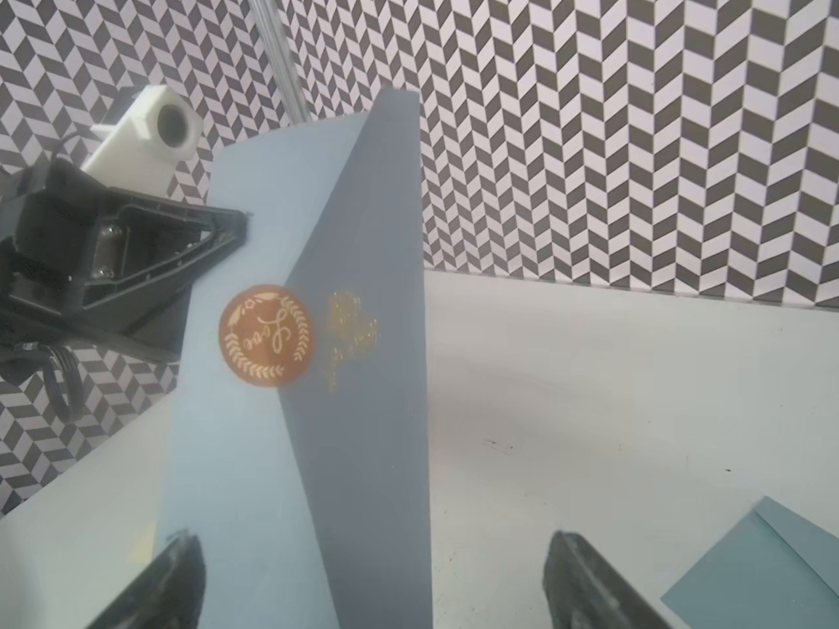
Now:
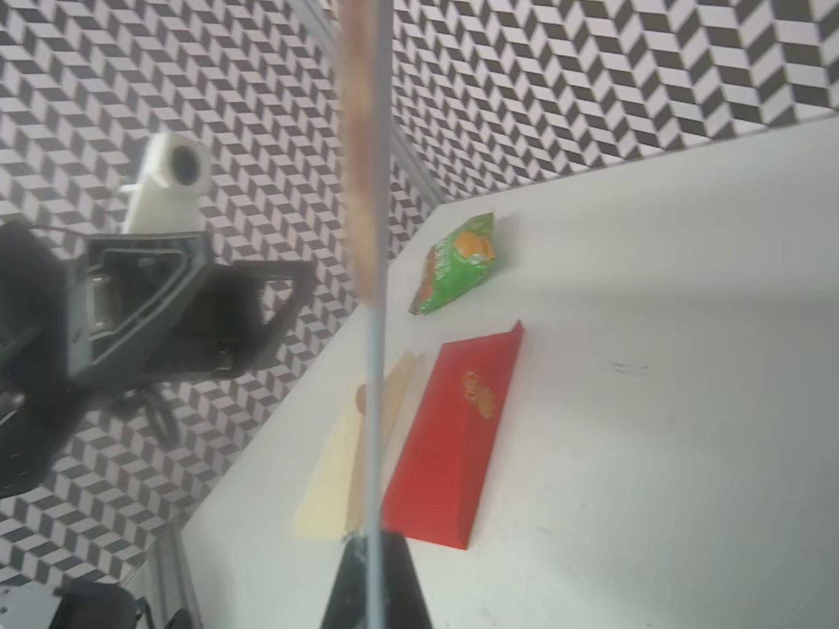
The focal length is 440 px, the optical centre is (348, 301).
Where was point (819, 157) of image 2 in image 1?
[635, 323]
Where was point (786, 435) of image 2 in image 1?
[603, 520]
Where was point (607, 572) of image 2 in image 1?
[466, 621]
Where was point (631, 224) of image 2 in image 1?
[508, 336]
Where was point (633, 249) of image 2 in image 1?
[507, 357]
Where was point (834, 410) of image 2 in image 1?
[633, 506]
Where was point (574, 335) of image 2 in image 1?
[456, 417]
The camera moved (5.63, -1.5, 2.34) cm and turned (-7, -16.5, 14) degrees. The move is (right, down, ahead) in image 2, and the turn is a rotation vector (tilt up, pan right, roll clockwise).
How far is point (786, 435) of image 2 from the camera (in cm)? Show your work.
Match in image 1: (603, 520)
Lens distortion: small, but non-square pixels can throw off triangulation
Depth by eye ≈ 24.8 cm
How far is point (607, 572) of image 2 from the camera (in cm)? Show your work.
Match in image 1: (466, 621)
Lens distortion: small, but non-square pixels can throw off triangulation
Depth by eye ≈ 26.2 cm
